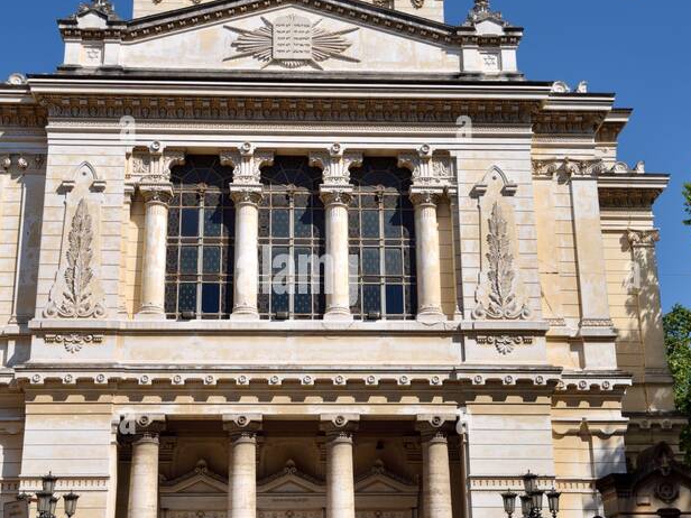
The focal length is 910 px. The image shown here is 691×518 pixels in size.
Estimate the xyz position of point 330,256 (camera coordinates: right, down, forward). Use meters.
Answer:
(-0.50, -0.07, 29.32)

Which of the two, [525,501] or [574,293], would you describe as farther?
[574,293]

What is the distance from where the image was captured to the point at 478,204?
99.4 feet

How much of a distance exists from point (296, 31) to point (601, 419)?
1644 cm

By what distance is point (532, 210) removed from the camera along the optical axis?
30.4 metres

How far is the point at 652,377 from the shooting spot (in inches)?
1285

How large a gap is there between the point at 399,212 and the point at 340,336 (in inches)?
206

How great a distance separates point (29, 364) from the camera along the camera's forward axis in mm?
26336

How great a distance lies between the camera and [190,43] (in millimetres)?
31807

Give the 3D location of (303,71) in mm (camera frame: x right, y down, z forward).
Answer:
(-1447, -6302, 31400)

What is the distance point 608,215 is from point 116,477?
807 inches

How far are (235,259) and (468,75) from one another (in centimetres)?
1009

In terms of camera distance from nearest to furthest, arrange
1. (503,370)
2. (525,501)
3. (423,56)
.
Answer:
1. (525,501)
2. (503,370)
3. (423,56)

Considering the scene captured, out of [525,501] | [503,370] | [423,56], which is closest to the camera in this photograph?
[525,501]

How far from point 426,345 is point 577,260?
6.77 meters

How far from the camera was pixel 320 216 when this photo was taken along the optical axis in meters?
30.5

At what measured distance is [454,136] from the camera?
102ft

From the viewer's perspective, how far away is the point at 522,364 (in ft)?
91.3

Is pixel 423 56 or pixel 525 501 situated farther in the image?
pixel 423 56

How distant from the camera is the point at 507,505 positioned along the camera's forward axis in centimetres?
2045

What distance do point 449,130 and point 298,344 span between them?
909 centimetres

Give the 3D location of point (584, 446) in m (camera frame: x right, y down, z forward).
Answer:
(7.45, 5.87, 28.57)
